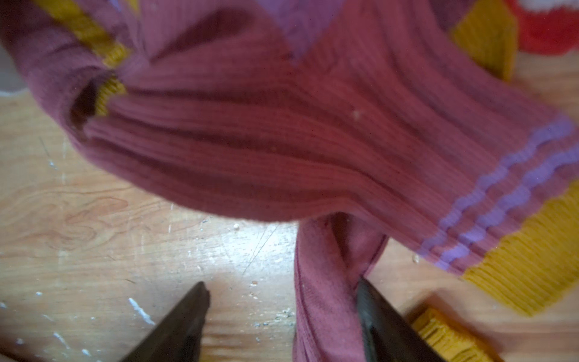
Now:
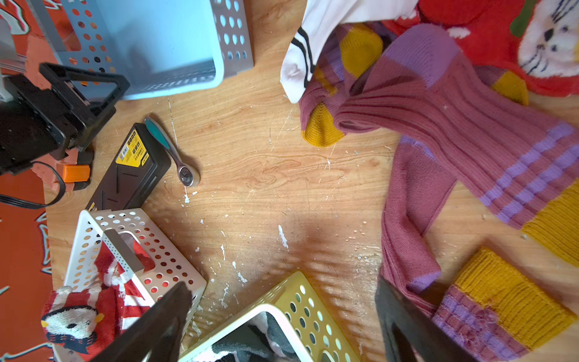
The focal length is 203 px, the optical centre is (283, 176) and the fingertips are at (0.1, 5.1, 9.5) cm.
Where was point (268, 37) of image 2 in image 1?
out of view
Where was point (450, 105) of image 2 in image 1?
[371, 102]
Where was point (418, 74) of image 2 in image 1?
[259, 2]
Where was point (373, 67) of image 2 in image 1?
out of view
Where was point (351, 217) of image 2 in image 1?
[233, 276]
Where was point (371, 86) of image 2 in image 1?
[155, 44]
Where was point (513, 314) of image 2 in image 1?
out of view
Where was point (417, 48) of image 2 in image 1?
out of view
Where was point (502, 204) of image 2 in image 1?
[443, 250]
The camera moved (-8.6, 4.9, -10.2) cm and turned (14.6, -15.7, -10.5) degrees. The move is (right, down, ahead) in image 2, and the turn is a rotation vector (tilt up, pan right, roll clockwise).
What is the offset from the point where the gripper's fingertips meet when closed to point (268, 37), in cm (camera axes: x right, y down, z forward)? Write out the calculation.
Match in image 1: out of view, so can't triangulate
Estimated depth ~ 25.6 cm
Right of the camera ~ -1.9 cm
Down from the camera ~ -16.3 cm
From the fingertips = (right, down, depth) - fingertips = (-1.9, -16.3, 25.6) - (0.1, 5.1, 9.5) = (-2.0, -21.4, 16.1) cm
If I closed now, would that point be between the fingertips? no
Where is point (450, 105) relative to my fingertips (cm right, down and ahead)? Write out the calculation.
Match in image 1: (371, 102)
Lens distortion: small
With the camera's turn undone = (371, 102) rotated by (-14.6, 15.7, 10.5) degrees = (450, 173)
Parallax in y = 173 - 105 = 68 px
Pixels from centre = 173 - 176 = -3 px
Depth = (focal length * move down - pixels from centre * move ahead) / parallax = (203 * 4.9 - (-3) * (-10.2)) / 68 = (994.7 - 30.6) / 68 = 964.1 / 68 = 14.2 cm
Right of the camera ~ 11.8 cm
Down from the camera ~ -4.7 cm
From the fingertips = (right, down, depth) - fingertips = (11.8, -4.7, 14.2) - (0.1, 5.1, 9.5) = (11.7, -9.8, 4.7) cm
If I closed now, would that point be between the fingertips? no
